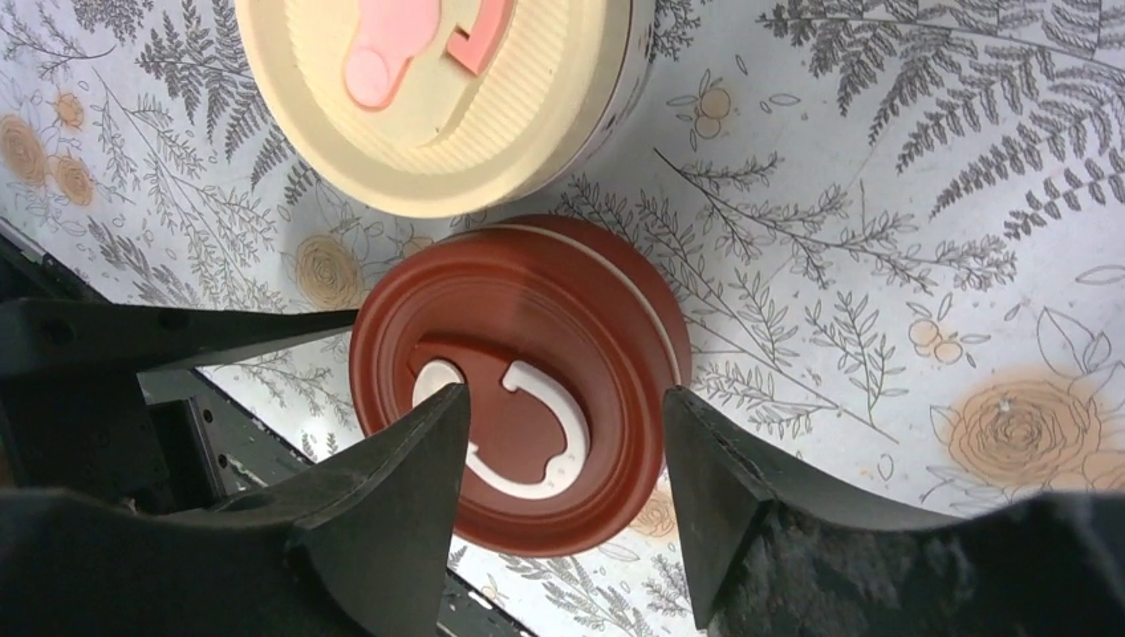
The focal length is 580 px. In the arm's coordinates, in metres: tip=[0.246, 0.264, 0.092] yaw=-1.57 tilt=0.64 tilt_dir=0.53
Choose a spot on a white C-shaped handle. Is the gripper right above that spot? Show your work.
White C-shaped handle: pixel (526, 378)
Going straight down, the gripper lands at: (590, 365)
Gap right in the image ~ -0.020 m
Gap up in the image ~ -0.006 m
Image right, in the arm's axes = (cos(yaw), sin(yaw)) = (cos(-1.57), sin(-1.57)) = (0.001, -1.000)
Image up, in the arm's axes = (-sin(yaw), cos(yaw)) = (1.000, 0.001)
Move = gap right * image right + gap up * image up = -0.020 * (0.001, -1.000) + (-0.006) * (1.000, 0.001) = (-0.006, 0.020) m
Goal = tip + move = (0.246, 0.264) + (-0.006, 0.020) = (0.240, 0.284) m
Length of the move = sqrt((-0.006)**2 + 0.020**2) = 0.021 m
Lined up (within 0.02 m)? 0.021 >= 0.02, so no
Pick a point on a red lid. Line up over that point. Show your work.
Red lid: pixel (528, 311)
Going straight down, the gripper lands at: (590, 365)
Gap right in the image ~ -0.019 m
Gap up in the image ~ 0.014 m
Image right, in the arm's axes = (cos(yaw), sin(yaw)) = (cos(-1.57), sin(-1.57)) = (0.001, -1.000)
Image up, in the arm's axes = (-sin(yaw), cos(yaw)) = (1.000, 0.001)
Move = gap right * image right + gap up * image up = -0.019 * (0.001, -1.000) + 0.014 * (1.000, 0.001) = (0.014, 0.019) m
Goal = tip + move = (0.246, 0.264) + (0.014, 0.019) = (0.260, 0.283) m
Length of the move = sqrt(0.014**2 + 0.019**2) = 0.024 m
Lined up before moving (within 0.02 m)? 0.024 >= 0.02, so no
